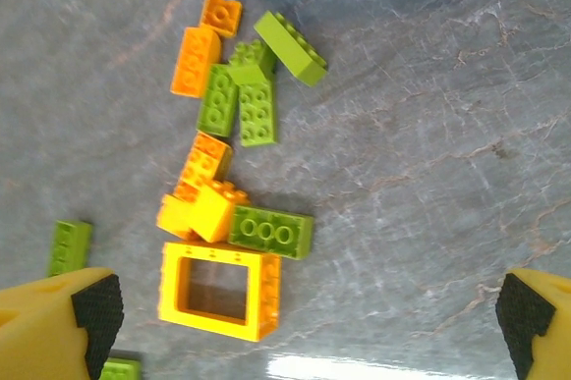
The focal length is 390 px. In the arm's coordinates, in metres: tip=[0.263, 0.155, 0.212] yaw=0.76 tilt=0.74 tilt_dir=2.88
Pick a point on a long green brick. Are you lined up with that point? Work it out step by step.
Long green brick: pixel (256, 97)
Going straight down, the gripper lands at: (430, 231)
Error right in the picture ≈ -0.136 m
Error up in the picture ≈ 0.109 m
Picture right, in the arm's axes = (cos(yaw), sin(yaw)) = (cos(0.76), sin(0.76)) = (0.725, 0.689)
Picture up, in the arm's axes = (-sin(yaw), cos(yaw)) = (-0.689, 0.725)
Move = error right · picture right + error up · picture up = -0.136 · (0.725, 0.689) + 0.109 · (-0.689, 0.725) = (-0.174, -0.015) m
Goal = tip + move = (0.263, 0.155) + (-0.174, -0.015) = (0.089, 0.140) m
Distance to move = √((-0.174)² + (-0.015)²) = 0.175 m
Lined up (within 0.02 m)? 0.175 ≥ 0.02, so no
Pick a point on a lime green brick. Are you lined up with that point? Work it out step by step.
Lime green brick: pixel (71, 244)
Going straight down, the gripper lands at: (430, 231)
Error right in the picture ≈ -0.355 m
Error up in the picture ≈ -0.024 m
Picture right, in the arm's axes = (cos(yaw), sin(yaw)) = (cos(0.76), sin(0.76)) = (0.725, 0.689)
Picture up, in the arm's axes = (-sin(yaw), cos(yaw)) = (-0.689, 0.725)
Move = error right · picture right + error up · picture up = -0.355 · (0.725, 0.689) + (-0.024) · (-0.689, 0.725) = (-0.241, -0.262) m
Goal = tip + move = (0.263, 0.155) + (-0.241, -0.262) = (0.022, -0.107) m
Distance to move = √((-0.241)² + (-0.262)²) = 0.356 m
Lined up (within 0.02 m)? 0.356 ≥ 0.02, so no
